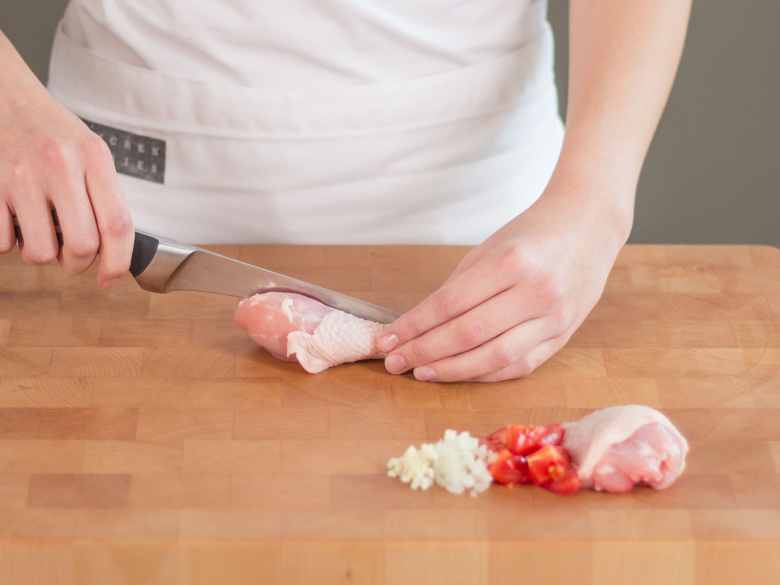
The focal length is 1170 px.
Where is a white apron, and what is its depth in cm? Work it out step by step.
Location: (329, 151)
Opposite edges: (52, 93), (555, 155)
Span in the image = sqrt((555 - 52)**2 + (155 - 93)**2) = 507 px
Physical span ~ 37.2 cm
Depth = focal length * physical span / span in the image = 1170 * 37.2 / 507 = 85.8 cm
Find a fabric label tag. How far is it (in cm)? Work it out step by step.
Location: (133, 152)
Opposite edges: (81, 119), (165, 172)
Span in the image = sqrt((165 - 81)**2 + (172 - 119)**2) = 99 px
Physical span ~ 7.3 cm
Depth = focal length * physical span / span in the image = 1170 * 7.3 / 99 = 86.3 cm
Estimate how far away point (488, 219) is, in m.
0.905
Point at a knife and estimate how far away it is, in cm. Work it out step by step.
Location: (221, 274)
Opposite edges: (15, 228), (399, 315)
Span in the image = sqrt((399 - 15)**2 + (315 - 228)**2) = 394 px
Physical span ~ 25.1 cm
Depth = focal length * physical span / span in the image = 1170 * 25.1 / 394 = 74.5 cm
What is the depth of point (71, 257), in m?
0.708
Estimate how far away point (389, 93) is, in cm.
83.7
